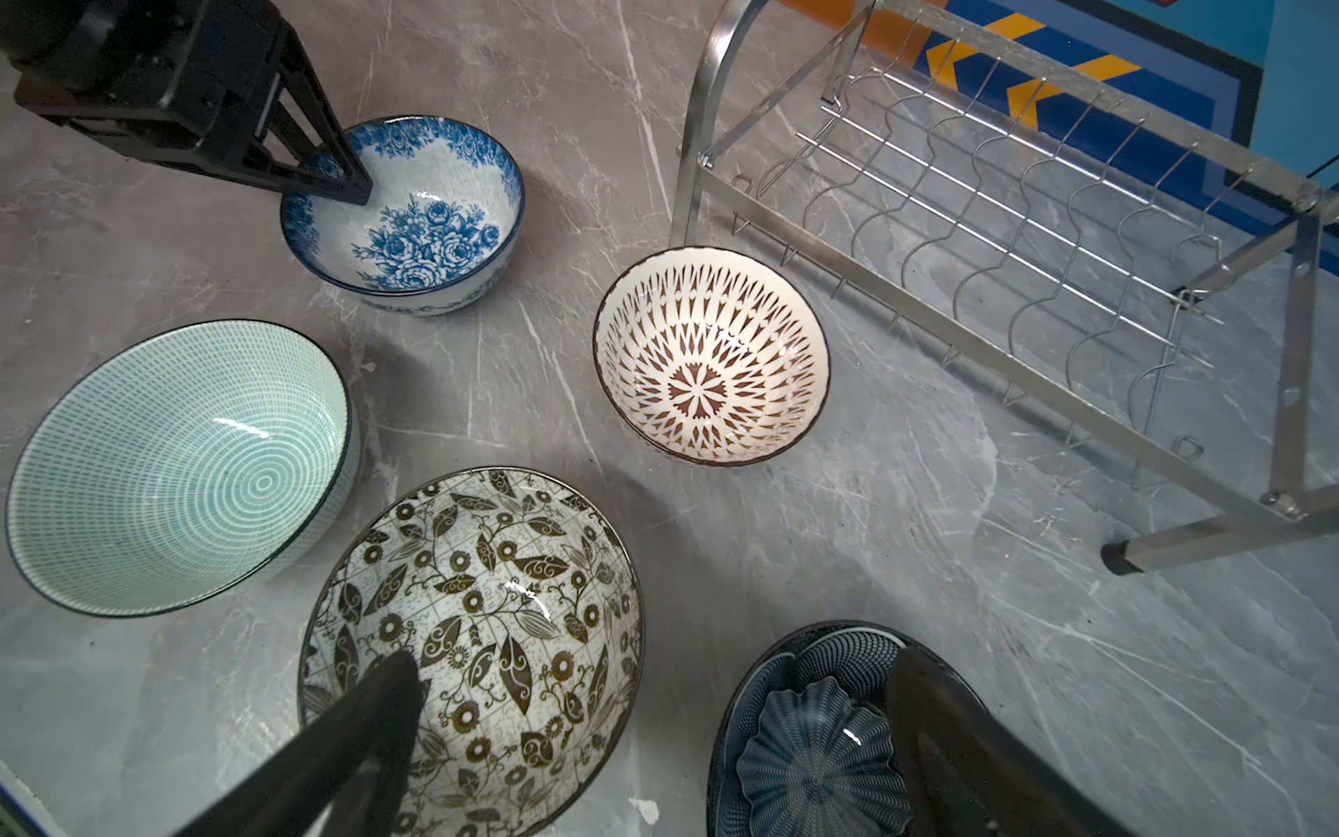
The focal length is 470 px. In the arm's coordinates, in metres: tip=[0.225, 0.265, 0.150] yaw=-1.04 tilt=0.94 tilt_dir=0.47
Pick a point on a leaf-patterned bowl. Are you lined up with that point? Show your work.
Leaf-patterned bowl: pixel (490, 577)
Where the gripper would land if lowered straight down: (636, 671)
Error right in the image ≈ -0.068 m
Error up in the image ≈ 0.035 m
Image right, in the arm's axes = (cos(yaw), sin(yaw)) = (cos(-1.04), sin(-1.04)) = (0.506, -0.862)
Image up, in the arm's axes = (-sin(yaw), cos(yaw)) = (0.862, 0.506)
Move = error right × image right + error up × image up = -0.068 × (0.506, -0.862) + 0.035 × (0.862, 0.506) = (-0.004, 0.076) m
Target = tip + move = (0.225, 0.265) + (-0.004, 0.076) = (0.221, 0.341) m
Distance to move = √((-0.004)² + 0.076²) = 0.076 m
Lined up (within 0.02 m)? 0.076 ≥ 0.02, so no
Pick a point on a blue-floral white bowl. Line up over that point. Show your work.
Blue-floral white bowl: pixel (420, 248)
Where the gripper would land if lowered straight down: (636, 671)
Error right in the image ≈ -0.141 m
Error up in the image ≈ 0.218 m
Image right, in the arm's axes = (cos(yaw), sin(yaw)) = (cos(-1.04), sin(-1.04)) = (0.506, -0.862)
Image up, in the arm's axes = (-sin(yaw), cos(yaw)) = (0.862, 0.506)
Move = error right × image right + error up × image up = -0.141 × (0.506, -0.862) + 0.218 × (0.862, 0.506) = (0.117, 0.232) m
Target = tip + move = (0.225, 0.265) + (0.117, 0.232) = (0.342, 0.497) m
Distance to move = √(0.117² + 0.232²) = 0.260 m
Lined up before the move (within 0.02 m)? 0.260 ≥ 0.02, so no
